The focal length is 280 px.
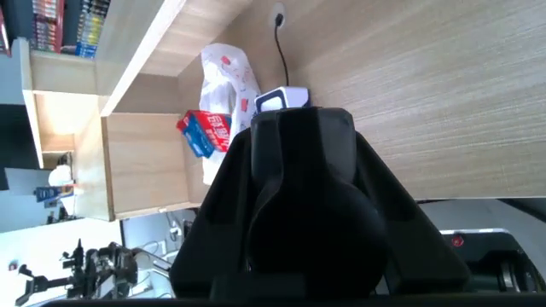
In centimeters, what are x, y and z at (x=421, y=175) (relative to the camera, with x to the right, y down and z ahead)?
(19.8, 3.0, 37.0)

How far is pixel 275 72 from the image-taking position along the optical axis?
0.592 meters

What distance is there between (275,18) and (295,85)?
16.2 centimetres

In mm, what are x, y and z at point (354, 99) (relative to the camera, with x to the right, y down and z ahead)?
(131, -86, 444)

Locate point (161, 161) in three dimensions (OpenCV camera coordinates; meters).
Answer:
(-0.377, 0.029, 0.948)

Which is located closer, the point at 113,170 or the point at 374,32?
the point at 374,32

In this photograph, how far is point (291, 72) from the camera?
1.817ft

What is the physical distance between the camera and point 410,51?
374 millimetres

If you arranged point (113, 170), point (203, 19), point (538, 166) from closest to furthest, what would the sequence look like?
1. point (538, 166)
2. point (203, 19)
3. point (113, 170)

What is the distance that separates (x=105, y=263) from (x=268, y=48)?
175.0 cm

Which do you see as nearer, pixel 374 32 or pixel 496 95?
pixel 496 95

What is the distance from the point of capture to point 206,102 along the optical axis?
74.3 cm

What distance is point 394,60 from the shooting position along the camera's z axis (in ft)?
1.282

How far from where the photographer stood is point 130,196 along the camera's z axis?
34.48 inches

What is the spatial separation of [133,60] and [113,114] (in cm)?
45.7

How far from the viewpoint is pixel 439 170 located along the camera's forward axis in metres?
0.353

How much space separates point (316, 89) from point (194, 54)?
1.628 ft

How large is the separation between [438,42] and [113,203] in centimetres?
90.1

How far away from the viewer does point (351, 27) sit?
1.455ft

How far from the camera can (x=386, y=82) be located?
1.318 ft

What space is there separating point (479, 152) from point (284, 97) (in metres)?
0.292

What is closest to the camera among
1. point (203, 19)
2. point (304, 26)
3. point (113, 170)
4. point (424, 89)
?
point (424, 89)

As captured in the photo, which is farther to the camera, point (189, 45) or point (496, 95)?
point (189, 45)
